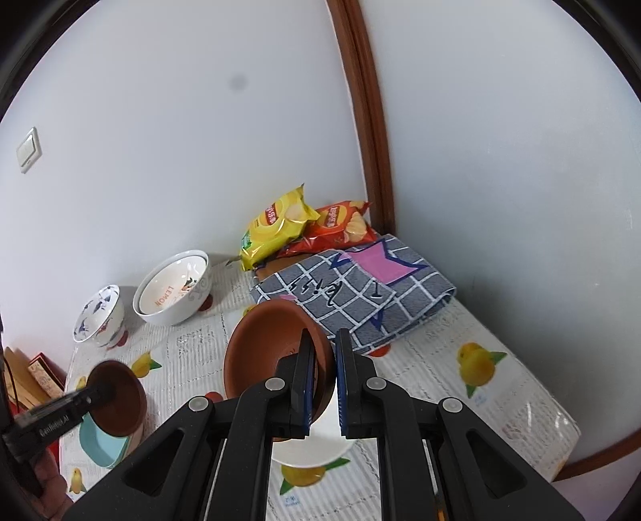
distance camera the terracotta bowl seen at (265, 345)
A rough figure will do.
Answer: about 131 mm
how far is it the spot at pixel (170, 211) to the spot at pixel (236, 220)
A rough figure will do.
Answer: about 158 mm
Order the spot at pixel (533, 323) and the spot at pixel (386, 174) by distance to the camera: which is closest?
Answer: the spot at pixel (533, 323)
